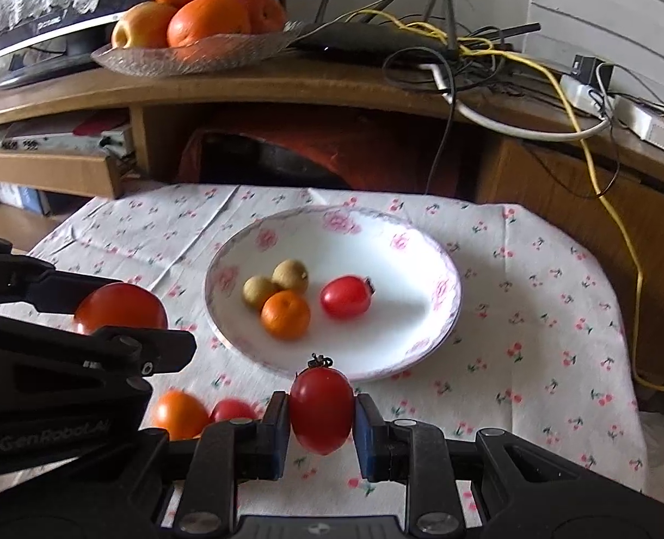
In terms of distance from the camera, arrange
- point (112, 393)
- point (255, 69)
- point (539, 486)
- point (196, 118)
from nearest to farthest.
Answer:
point (539, 486) < point (112, 393) < point (255, 69) < point (196, 118)

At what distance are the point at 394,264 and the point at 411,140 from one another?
0.828ft

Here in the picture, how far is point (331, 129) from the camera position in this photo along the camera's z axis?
1.543 feet

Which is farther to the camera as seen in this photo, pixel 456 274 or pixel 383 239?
pixel 383 239

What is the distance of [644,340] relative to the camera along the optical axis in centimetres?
38.5

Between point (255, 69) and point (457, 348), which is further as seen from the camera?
point (255, 69)

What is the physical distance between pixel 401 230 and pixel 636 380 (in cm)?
34.8

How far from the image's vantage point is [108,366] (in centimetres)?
10.6

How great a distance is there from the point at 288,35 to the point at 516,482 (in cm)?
42.9

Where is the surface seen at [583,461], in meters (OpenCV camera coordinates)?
(0.164, 0.119, 0.203)

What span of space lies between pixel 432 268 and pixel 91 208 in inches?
15.52

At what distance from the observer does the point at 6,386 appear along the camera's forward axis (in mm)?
63

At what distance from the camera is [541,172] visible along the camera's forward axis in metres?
0.355

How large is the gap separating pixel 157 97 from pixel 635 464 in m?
0.530

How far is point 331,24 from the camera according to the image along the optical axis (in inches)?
19.08

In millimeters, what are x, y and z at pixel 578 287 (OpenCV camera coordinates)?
(226, 12, 323)

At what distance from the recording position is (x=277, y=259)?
0.336 m

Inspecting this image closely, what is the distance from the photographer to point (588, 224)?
0.359m

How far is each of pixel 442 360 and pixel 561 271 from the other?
0.535 feet

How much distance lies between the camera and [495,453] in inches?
3.02

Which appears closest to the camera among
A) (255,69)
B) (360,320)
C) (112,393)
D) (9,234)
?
(112,393)

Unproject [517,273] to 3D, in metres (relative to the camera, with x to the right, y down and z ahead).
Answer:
(0.167, 0.001, 0.339)

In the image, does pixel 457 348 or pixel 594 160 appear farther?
pixel 594 160
